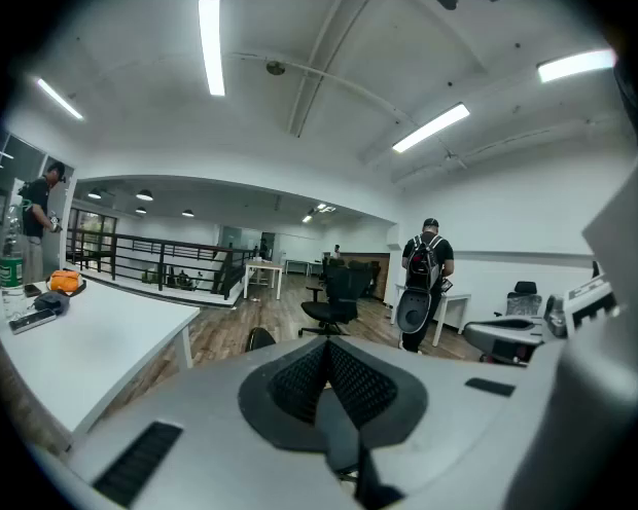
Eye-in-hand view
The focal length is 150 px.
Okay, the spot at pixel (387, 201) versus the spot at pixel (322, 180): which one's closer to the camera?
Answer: The spot at pixel (322, 180)
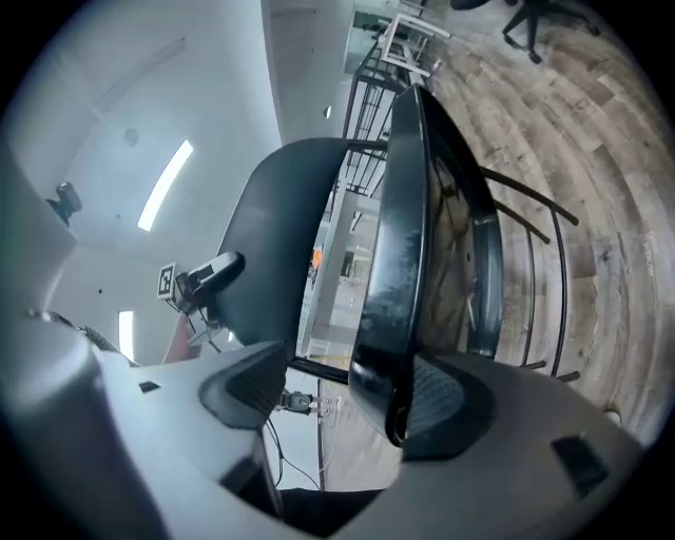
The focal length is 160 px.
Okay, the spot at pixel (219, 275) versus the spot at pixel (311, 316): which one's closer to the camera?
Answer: The spot at pixel (219, 275)
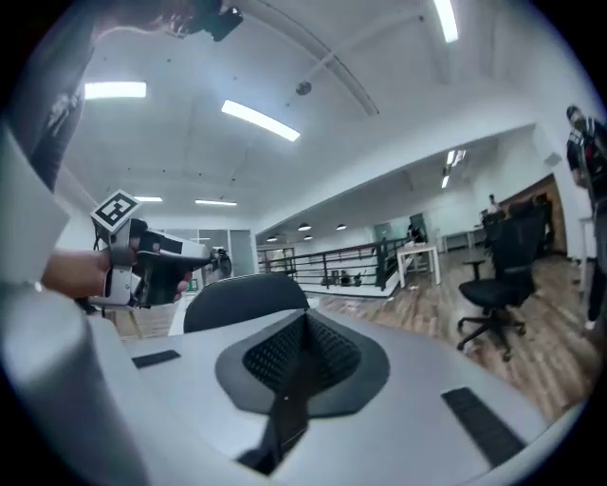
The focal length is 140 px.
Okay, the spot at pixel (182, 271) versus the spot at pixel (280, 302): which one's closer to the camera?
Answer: The spot at pixel (182, 271)
